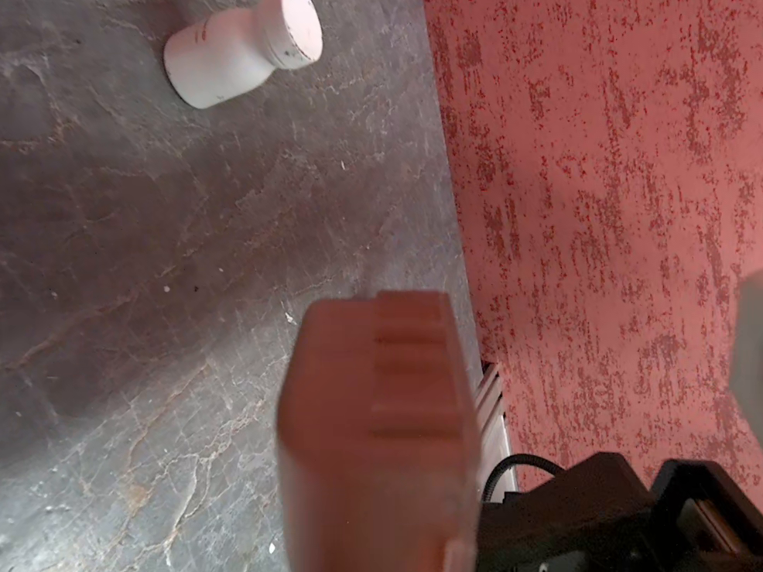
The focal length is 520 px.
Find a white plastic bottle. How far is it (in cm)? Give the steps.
Pixel: (227, 53)
Opposite edges: (169, 79), (317, 15)
Apparent size = √((317 - 169)² + (79 - 15)²) = 161 px
Actual size ≈ 7.8 cm
Distance = focal length × actual size / apparent size = 520 × 7.8 / 161 = 25.2 cm
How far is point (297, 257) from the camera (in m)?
0.34
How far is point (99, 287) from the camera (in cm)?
21.7
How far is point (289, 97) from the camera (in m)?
0.35
